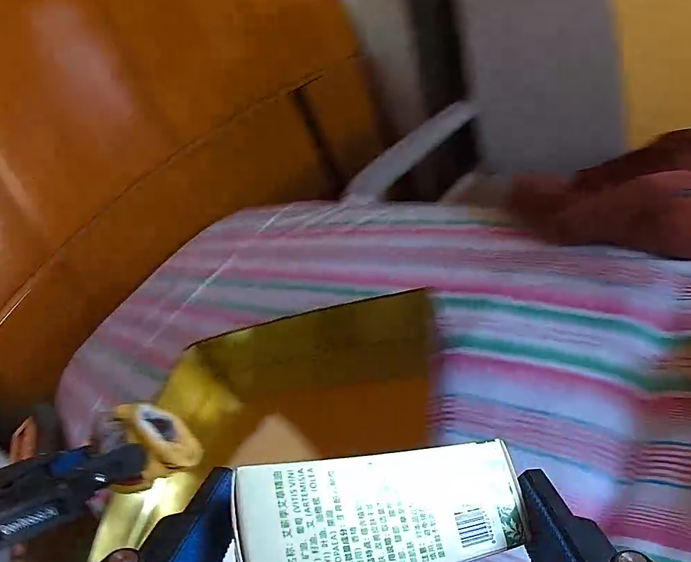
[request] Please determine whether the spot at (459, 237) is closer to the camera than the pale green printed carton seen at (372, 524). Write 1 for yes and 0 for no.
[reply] 0
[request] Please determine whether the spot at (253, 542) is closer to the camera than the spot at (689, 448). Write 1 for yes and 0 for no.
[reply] 1
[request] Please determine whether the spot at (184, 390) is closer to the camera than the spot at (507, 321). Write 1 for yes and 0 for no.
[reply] 0
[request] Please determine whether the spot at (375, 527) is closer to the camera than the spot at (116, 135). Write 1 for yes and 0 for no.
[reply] 1
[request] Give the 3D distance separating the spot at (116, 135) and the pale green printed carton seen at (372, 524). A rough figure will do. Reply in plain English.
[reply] It comes to 102 cm.
